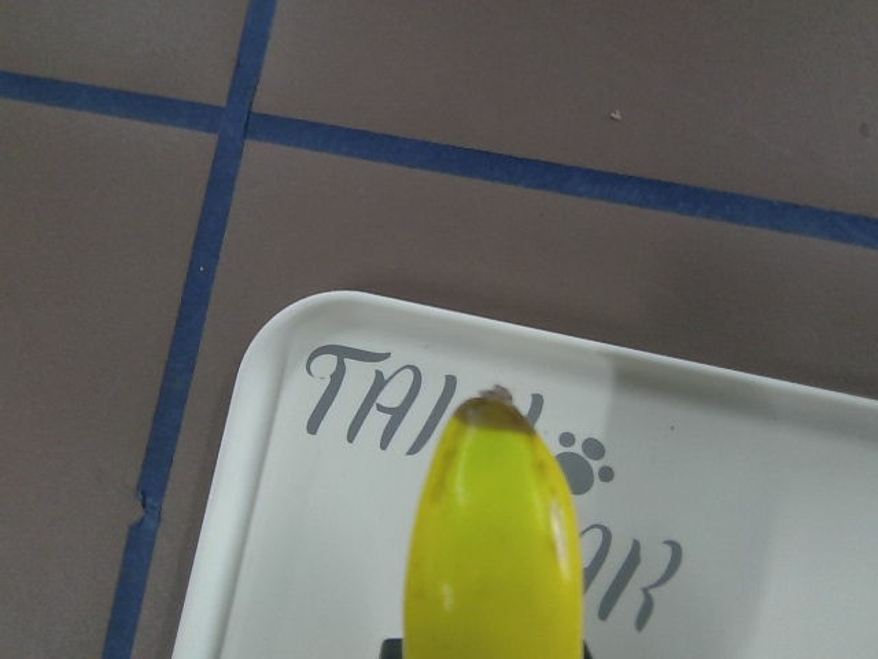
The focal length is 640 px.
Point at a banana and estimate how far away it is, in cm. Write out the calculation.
Pixel: (495, 562)
Edges: (414, 523), (575, 523)
Apparent span = 575 - 414 = 161 px
True span ≈ 3.4 cm
Depth = focal length × true span / apparent span = 640 × 3.4 / 161 = 13.5 cm
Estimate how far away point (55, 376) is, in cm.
22.1
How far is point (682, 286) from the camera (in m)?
0.204
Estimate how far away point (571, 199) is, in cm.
20.9
